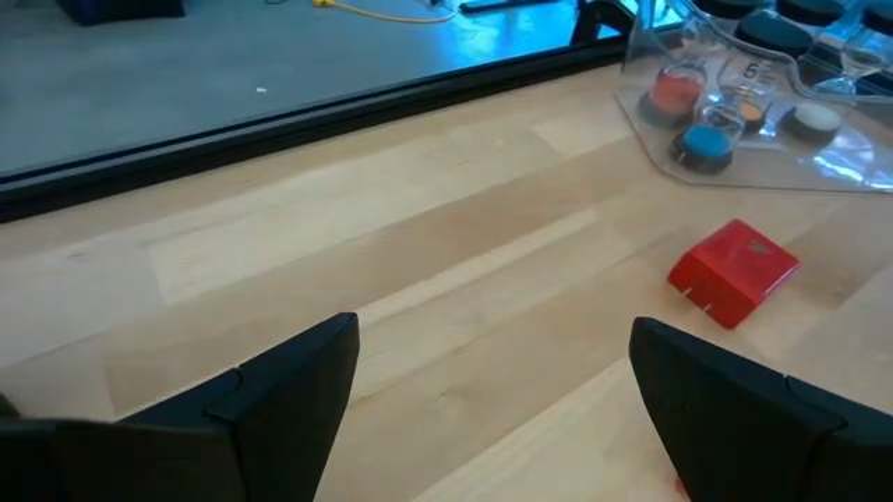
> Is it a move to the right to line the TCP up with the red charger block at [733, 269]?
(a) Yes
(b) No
a
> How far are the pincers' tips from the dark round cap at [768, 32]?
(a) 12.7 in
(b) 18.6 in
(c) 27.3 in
a
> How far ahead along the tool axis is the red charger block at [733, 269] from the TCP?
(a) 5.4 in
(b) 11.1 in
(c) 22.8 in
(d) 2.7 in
a
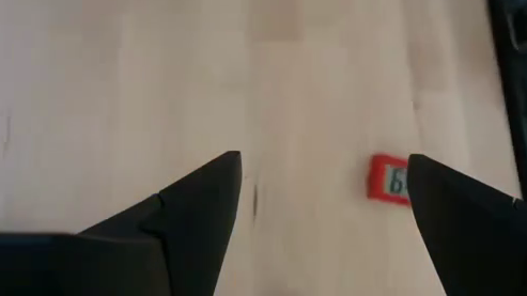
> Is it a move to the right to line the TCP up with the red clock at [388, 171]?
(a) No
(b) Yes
b
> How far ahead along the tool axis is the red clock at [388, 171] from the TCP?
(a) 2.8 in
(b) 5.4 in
b
